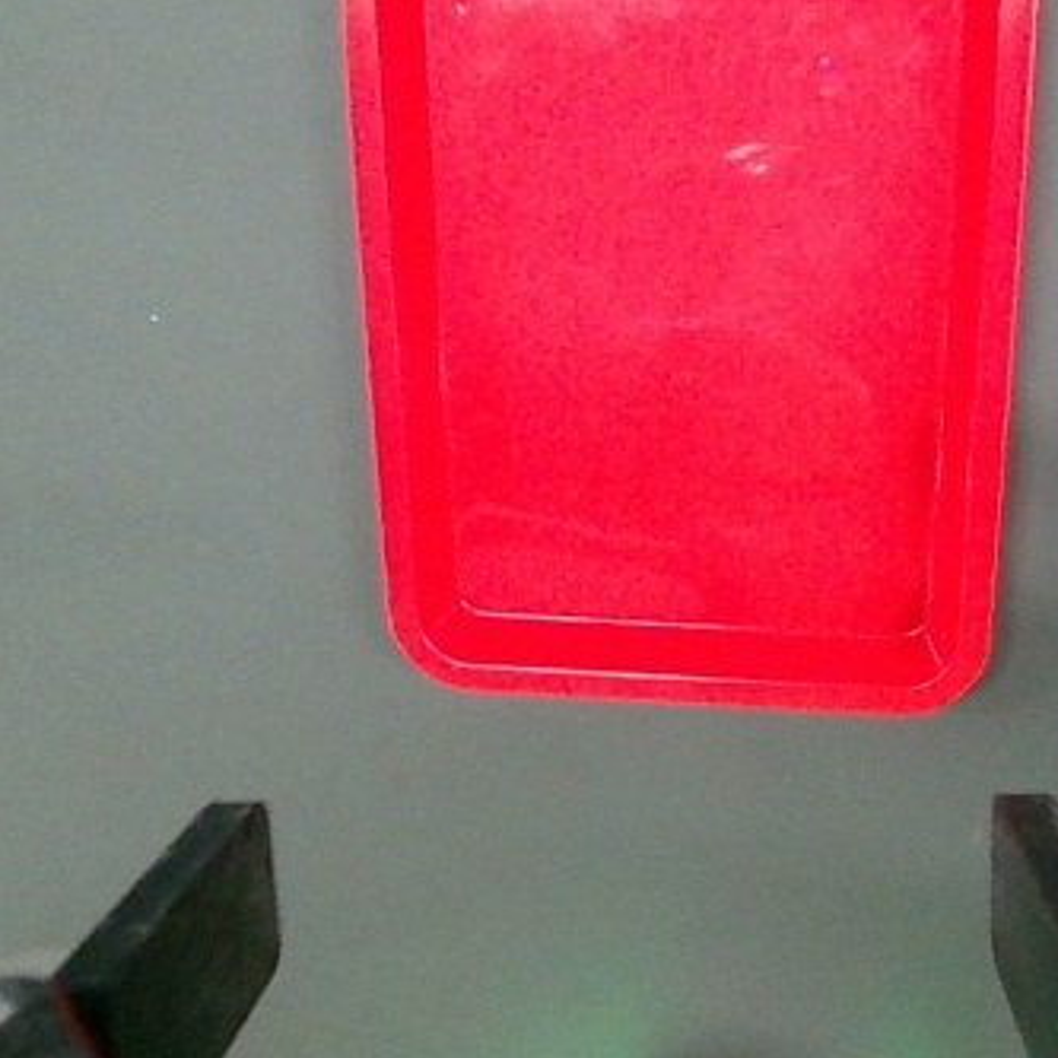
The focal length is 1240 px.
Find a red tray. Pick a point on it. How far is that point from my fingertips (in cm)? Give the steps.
Where the fingertips would meet: at (637, 879), depth: about 16.4 cm
Red tray: at (694, 147), depth: about 50.4 cm
Ahead = object depth - fingertip depth = 50.4 - 16.4 = 34.0 cm
Right of the fingertips: about 0.2 cm
Down from the fingertips: about -17.1 cm
Distance = sqrt(ahead^2 + right^2 + down^2) = sqrt(34.0^2 + 0.2^2 + (-17.1)^2) = 38.1 cm
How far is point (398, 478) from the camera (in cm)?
53.6
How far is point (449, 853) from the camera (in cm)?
61.5
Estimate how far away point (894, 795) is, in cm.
57.9
